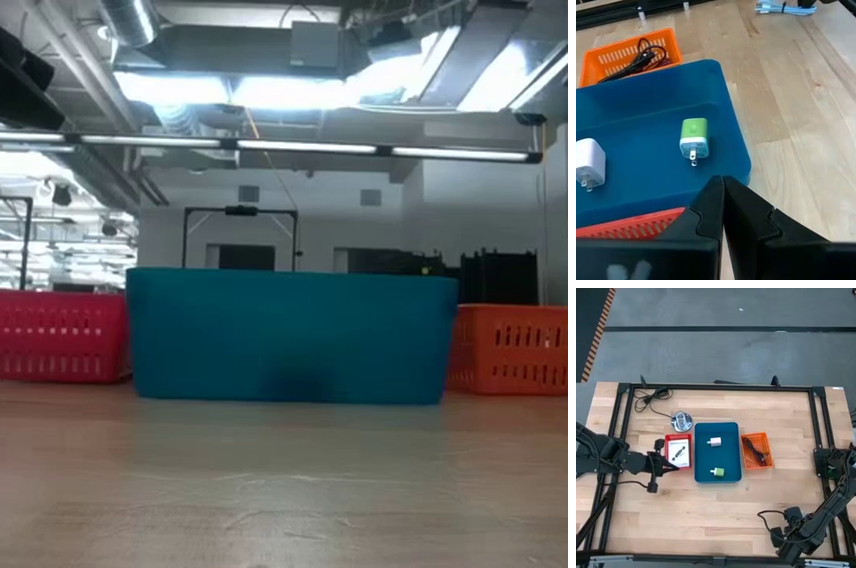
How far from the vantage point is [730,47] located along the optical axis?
1.511 ft

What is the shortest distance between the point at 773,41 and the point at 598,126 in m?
0.33

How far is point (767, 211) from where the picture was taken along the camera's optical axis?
0.07 meters

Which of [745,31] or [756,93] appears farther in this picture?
[745,31]

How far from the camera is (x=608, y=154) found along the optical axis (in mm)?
330

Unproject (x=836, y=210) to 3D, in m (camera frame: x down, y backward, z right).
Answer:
(0.069, -0.255, 0.116)

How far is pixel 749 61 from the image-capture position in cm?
42.7

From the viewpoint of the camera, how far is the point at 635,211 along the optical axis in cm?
21.8

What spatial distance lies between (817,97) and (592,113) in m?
0.32

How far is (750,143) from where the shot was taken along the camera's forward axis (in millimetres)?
318

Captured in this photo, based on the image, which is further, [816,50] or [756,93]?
[816,50]

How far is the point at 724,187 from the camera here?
0.09 meters

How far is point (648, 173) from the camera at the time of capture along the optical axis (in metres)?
0.30

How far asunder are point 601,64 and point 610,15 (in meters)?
0.25

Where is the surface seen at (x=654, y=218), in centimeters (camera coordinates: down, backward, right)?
(6.7, -20.8, -5.3)

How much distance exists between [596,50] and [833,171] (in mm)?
398

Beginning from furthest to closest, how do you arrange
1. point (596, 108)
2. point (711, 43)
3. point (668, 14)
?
point (668, 14), point (711, 43), point (596, 108)

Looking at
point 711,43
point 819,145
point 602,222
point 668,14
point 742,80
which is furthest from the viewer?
point 668,14

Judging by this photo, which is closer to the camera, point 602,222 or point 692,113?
point 602,222

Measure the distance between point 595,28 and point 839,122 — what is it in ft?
1.91

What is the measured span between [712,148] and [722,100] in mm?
64

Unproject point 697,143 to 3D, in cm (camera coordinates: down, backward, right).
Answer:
(0.4, -28.7, -2.2)

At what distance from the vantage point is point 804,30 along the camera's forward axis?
468 millimetres
